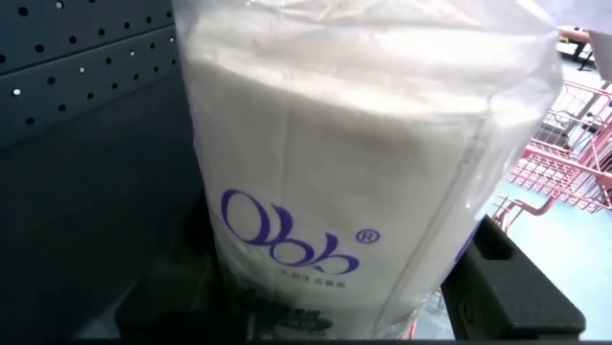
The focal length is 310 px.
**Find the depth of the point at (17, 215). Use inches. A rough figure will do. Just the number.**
8

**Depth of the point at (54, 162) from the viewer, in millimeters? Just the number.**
230

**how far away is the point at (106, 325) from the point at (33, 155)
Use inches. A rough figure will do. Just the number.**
6

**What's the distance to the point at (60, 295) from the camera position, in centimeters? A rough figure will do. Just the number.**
17

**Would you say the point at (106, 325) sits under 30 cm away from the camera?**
yep

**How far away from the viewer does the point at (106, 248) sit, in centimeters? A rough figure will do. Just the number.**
19

